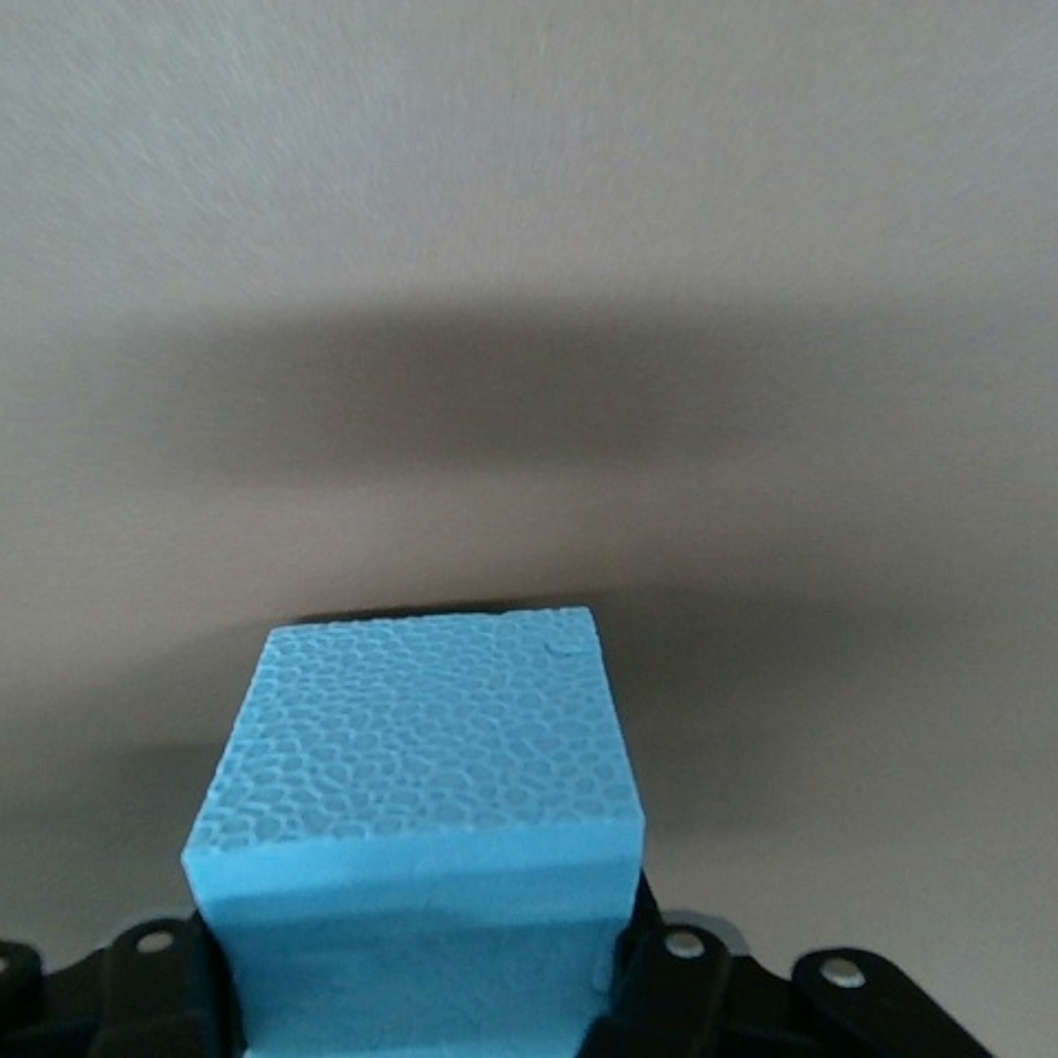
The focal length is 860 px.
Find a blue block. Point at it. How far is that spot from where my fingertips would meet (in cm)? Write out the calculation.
Where the fingertips would meet: pixel (442, 861), depth ~ 16.4 cm
Blue block: pixel (413, 858), depth ~ 11.5 cm
Forward = object depth - fingertip depth = 11.5 - 16.4 = -4.9 cm
Right of the fingertips ~ -0.1 cm
Down from the fingertips ~ -1.9 cm
Straight-line distance = sqrt(forward**2 + right**2 + down**2) = sqrt((-4.9)**2 + (-0.1)**2 + (-1.9)**2) = 5.3 cm
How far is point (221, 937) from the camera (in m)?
0.121
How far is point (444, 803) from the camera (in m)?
0.119
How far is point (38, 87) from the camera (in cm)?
14.0
